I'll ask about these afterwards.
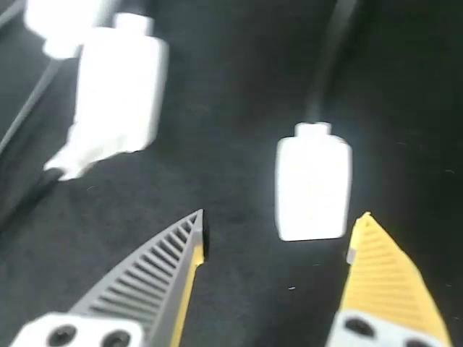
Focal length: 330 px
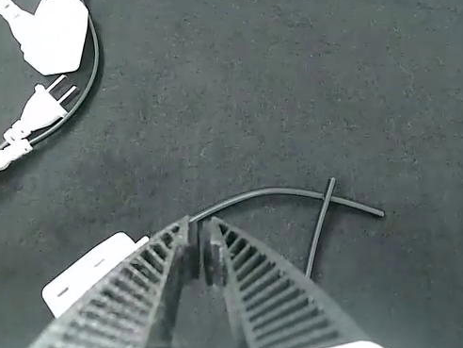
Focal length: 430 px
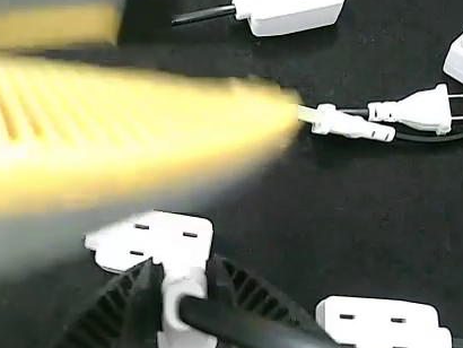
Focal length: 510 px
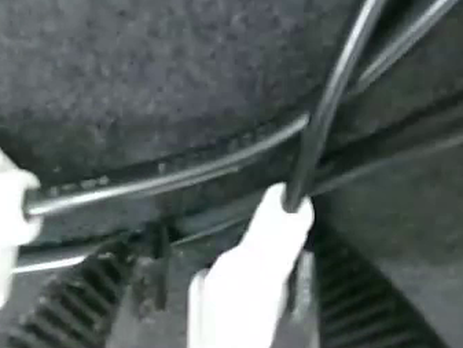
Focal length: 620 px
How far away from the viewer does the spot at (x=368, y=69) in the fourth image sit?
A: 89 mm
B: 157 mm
A: 89 mm

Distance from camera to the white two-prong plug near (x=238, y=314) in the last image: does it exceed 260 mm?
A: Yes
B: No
B: No

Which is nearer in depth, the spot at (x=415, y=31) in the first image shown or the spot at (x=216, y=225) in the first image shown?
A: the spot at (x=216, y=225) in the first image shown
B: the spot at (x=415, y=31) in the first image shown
B: the spot at (x=415, y=31) in the first image shown

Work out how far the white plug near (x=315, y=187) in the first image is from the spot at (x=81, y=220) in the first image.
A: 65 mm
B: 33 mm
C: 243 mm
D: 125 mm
D: 125 mm

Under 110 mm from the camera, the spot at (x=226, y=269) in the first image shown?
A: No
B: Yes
A: No

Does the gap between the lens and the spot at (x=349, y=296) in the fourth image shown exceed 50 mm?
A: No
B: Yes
B: Yes

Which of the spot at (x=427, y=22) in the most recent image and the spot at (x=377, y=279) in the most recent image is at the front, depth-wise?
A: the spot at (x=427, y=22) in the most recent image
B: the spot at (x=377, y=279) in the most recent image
A: the spot at (x=427, y=22) in the most recent image

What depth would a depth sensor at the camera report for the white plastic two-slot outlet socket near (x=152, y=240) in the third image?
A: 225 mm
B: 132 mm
A: 225 mm

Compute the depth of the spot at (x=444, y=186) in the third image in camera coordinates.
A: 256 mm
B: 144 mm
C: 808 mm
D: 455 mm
A: 256 mm

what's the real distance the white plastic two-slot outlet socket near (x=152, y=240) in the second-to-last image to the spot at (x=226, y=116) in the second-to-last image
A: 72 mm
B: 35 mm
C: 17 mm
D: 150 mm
D: 150 mm

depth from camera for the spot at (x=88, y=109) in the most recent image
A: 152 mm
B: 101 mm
B: 101 mm

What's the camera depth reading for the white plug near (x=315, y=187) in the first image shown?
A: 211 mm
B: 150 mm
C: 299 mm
B: 150 mm

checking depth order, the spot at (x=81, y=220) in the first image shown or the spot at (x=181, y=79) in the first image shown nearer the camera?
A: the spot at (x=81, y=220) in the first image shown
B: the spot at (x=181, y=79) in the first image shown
B: the spot at (x=181, y=79) in the first image shown

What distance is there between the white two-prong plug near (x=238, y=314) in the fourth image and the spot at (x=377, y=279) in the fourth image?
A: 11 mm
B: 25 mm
B: 25 mm

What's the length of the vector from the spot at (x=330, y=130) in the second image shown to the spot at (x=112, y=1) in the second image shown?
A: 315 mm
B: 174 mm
B: 174 mm

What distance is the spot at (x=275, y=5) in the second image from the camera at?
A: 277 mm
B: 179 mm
A: 277 mm

